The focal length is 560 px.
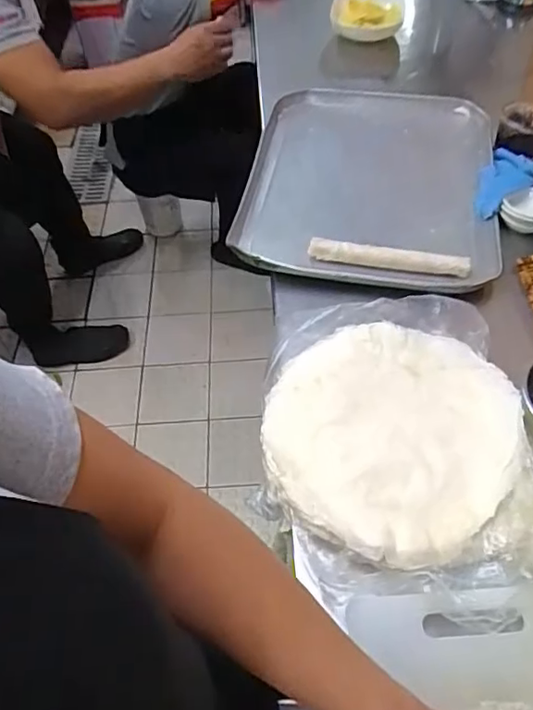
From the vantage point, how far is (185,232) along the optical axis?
2017mm

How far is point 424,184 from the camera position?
33.24 inches

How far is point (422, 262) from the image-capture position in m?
0.715

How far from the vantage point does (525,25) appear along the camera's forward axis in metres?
1.167

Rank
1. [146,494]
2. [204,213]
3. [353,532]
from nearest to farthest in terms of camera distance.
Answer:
1. [146,494]
2. [353,532]
3. [204,213]

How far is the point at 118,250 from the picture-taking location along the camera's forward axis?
6.544 ft

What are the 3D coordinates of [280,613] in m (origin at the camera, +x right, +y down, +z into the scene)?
(0.009, 0.163, 0.354)

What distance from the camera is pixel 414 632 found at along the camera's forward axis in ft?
1.528

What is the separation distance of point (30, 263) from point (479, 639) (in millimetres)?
1264

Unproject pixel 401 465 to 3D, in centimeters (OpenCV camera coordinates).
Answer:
(12.9, 10.6, 53.8)

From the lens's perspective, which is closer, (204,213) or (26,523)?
(26,523)

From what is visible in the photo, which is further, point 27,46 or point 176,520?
point 27,46

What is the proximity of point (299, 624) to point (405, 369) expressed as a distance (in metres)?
0.320

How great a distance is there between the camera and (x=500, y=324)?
2.344ft

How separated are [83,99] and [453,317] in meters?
0.842

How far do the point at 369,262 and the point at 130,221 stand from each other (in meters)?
1.722

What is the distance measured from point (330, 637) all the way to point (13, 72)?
1098mm

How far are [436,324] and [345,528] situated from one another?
26.6 cm

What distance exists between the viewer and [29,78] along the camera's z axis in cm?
104.8

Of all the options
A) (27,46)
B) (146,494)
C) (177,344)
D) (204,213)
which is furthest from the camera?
(204,213)

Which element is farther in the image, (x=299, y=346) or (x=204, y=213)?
(x=204, y=213)

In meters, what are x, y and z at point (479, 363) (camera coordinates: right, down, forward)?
(0.228, 0.009, 0.600)

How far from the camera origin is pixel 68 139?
227.9 cm
